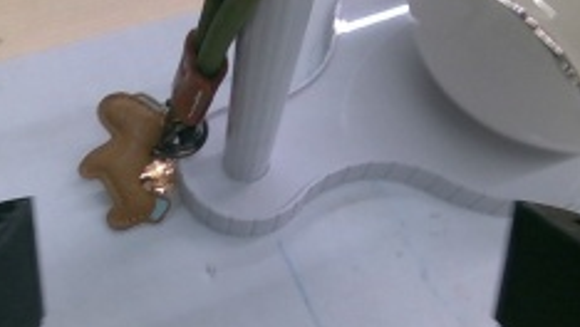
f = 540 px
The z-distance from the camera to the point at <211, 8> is 5.9 in.
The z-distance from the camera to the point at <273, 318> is 8.6 in.
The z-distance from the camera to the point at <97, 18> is 11.6 in.
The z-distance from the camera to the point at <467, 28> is 8.1 in.
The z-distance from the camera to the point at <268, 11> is 5.6 in.
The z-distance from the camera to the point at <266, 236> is 9.2 in.
